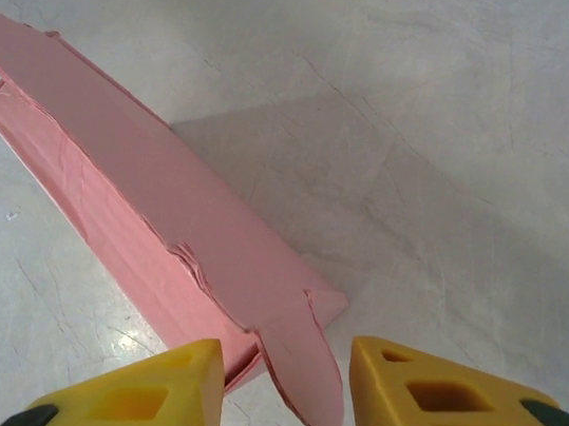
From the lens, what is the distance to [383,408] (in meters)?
0.066

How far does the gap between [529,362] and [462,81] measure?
0.144 metres

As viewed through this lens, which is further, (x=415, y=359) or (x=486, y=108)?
(x=486, y=108)

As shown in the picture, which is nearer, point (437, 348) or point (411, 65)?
point (437, 348)

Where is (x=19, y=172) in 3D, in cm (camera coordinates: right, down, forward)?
(-18.3, -2.8, 28.1)

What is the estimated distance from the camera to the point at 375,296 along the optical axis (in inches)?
8.36

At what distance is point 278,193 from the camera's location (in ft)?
0.770

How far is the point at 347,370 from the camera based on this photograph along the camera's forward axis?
20.9 cm

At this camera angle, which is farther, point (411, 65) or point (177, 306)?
point (411, 65)

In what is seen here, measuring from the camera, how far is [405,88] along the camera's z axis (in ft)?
0.751

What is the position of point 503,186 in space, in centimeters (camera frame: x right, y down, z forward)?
(11.0, -1.4, 20.8)

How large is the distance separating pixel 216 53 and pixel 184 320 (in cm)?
19.2

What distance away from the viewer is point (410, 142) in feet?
0.731

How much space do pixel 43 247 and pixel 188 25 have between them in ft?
0.568

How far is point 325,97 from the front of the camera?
0.784ft

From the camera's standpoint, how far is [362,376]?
82 mm

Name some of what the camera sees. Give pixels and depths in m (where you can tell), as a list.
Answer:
- paper box (127,194)
- pale worktop (495,78): 0.219 m

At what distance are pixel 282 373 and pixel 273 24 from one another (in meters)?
0.224
